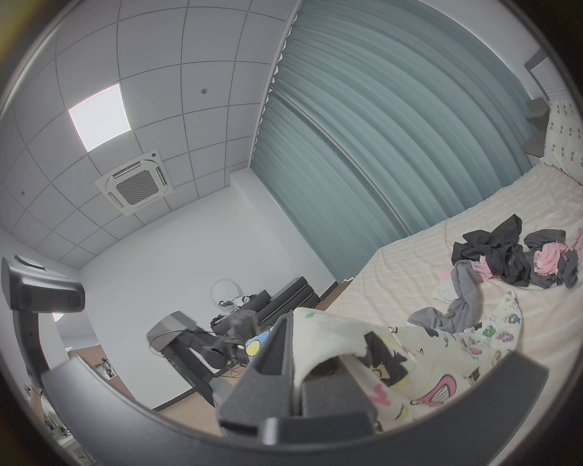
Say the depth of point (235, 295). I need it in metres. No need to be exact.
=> About 2.42 metres.
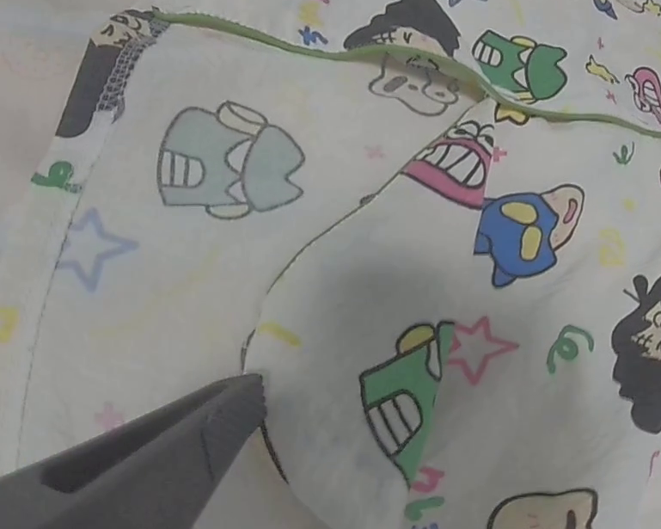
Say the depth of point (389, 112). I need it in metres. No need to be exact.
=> About 0.16 metres.
